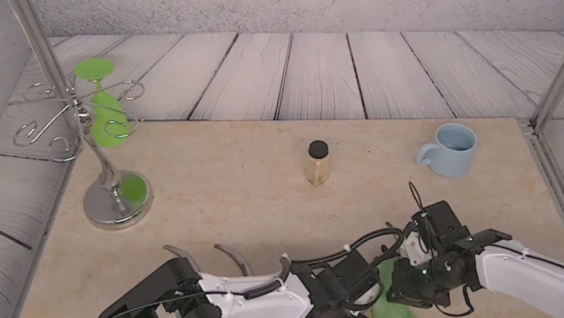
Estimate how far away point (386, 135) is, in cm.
121.6
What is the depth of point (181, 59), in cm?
113.3
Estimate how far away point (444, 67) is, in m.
1.155
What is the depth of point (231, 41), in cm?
109.5
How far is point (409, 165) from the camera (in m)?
1.145
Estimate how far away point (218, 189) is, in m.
1.116
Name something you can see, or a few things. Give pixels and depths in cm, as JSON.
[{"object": "silver metal glass rack", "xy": [118, 200], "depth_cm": 107.6}, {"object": "small jar black lid", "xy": [317, 157], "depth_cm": 105.4}]
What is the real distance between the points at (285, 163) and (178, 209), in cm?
26.9
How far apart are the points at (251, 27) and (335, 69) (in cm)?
22.6
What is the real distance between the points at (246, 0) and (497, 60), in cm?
59.8
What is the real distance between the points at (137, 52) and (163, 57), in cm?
5.8
